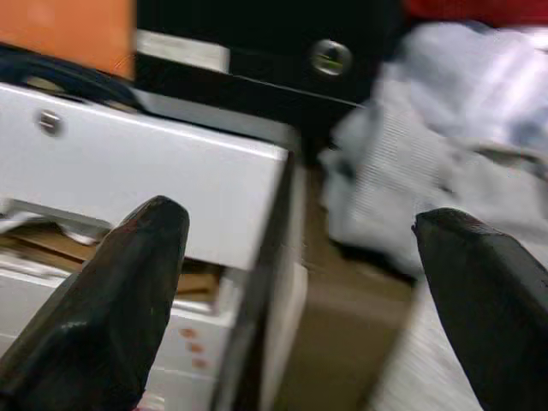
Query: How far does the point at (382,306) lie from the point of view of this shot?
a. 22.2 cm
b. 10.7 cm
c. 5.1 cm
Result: a.
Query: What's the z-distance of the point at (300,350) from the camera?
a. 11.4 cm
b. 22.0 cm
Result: b.
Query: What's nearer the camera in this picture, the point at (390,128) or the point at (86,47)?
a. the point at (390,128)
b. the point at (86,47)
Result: a.
